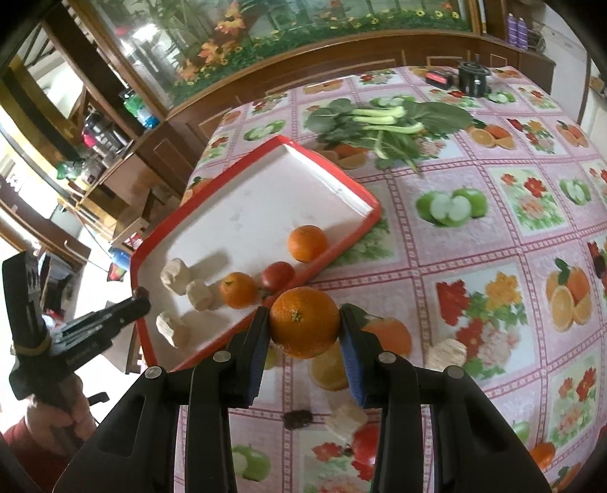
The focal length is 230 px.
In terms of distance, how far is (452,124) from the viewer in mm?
246

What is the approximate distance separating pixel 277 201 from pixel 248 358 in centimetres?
22.4

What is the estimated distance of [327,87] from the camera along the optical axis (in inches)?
15.41

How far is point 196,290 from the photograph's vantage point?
0.731 ft

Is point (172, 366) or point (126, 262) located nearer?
point (172, 366)

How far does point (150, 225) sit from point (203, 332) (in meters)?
0.960

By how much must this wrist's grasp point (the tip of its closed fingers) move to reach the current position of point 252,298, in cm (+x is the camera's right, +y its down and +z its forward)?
(-4.6, 0.6, 8.2)

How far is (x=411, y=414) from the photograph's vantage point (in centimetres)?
5.0

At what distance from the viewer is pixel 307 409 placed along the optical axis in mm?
166

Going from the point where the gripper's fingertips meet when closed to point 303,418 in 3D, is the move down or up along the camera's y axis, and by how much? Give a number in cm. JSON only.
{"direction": "down", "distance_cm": 9.6}

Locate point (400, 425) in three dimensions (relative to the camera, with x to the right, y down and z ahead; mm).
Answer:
(27, 47, 47)

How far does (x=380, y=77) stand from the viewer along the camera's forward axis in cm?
35.8

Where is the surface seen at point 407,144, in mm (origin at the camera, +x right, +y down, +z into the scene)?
(136, -140, 254)

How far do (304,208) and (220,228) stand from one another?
11.3cm

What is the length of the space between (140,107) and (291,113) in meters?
1.080

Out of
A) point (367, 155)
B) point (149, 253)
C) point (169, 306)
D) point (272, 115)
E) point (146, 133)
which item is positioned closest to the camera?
point (169, 306)

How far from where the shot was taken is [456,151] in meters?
0.229

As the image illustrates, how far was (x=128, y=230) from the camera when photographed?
3.536 ft

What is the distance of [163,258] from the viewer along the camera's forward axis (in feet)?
0.980

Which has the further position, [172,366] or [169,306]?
[169,306]

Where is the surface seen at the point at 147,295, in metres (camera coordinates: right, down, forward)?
(-0.157, 0.043, 0.198)

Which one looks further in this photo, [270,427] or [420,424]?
[270,427]

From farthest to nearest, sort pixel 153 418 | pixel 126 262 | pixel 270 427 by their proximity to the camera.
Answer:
pixel 126 262 > pixel 270 427 > pixel 153 418

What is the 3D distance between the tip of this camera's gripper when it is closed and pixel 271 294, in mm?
75

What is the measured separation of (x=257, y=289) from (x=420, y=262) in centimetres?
15.5

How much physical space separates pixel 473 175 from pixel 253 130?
0.380 metres

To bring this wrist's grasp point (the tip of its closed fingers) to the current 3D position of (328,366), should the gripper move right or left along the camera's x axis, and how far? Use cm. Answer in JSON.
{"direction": "right", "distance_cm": 2.2}
